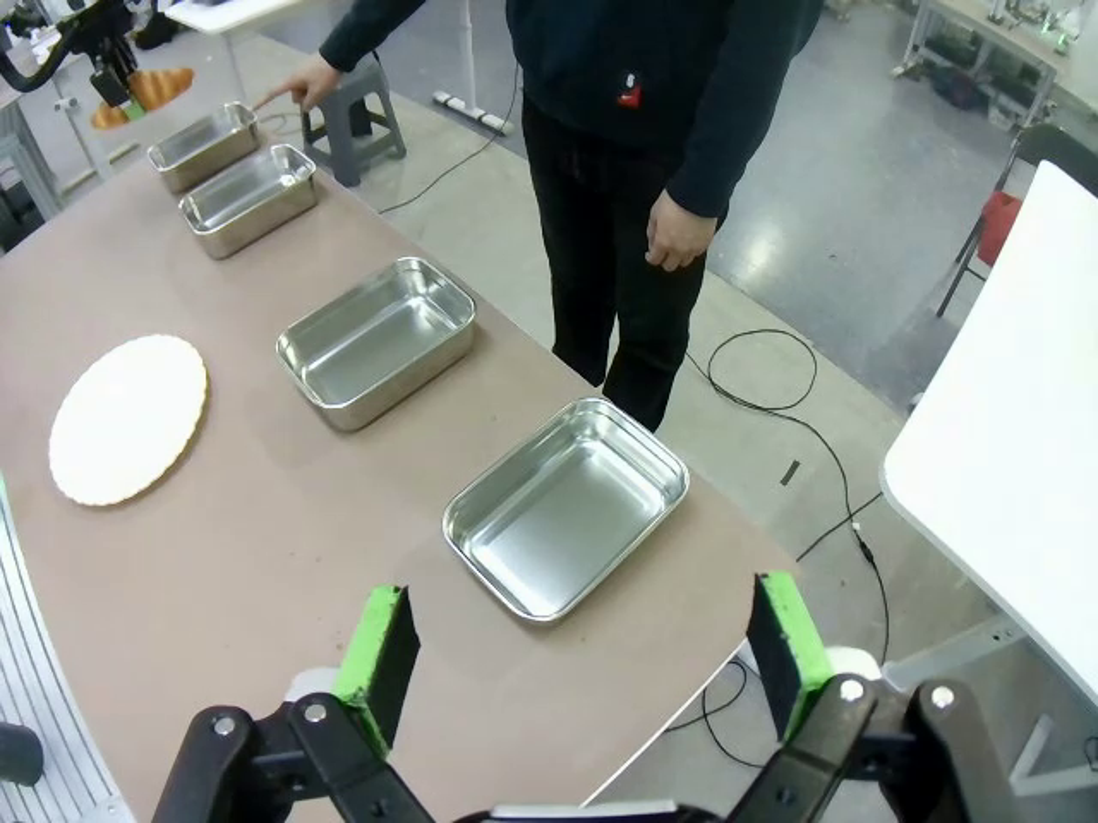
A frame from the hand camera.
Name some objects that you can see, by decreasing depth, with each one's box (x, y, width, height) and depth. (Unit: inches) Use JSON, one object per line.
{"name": "gray plastic stool", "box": [302, 57, 105, 130], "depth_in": 80.7}
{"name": "silver metal tray", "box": [178, 144, 139, 115], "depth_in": 31.1}
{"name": "silver metal tray", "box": [148, 103, 111, 91], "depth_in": 30.9}
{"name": "silver metal tray", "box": [276, 257, 199, 173], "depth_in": 25.0}
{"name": "white round plate", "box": [50, 334, 158, 172], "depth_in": 22.8}
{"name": "white table", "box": [882, 163, 216, 631], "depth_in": 22.2}
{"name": "silver metal tray", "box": [443, 398, 247, 224], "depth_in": 20.9}

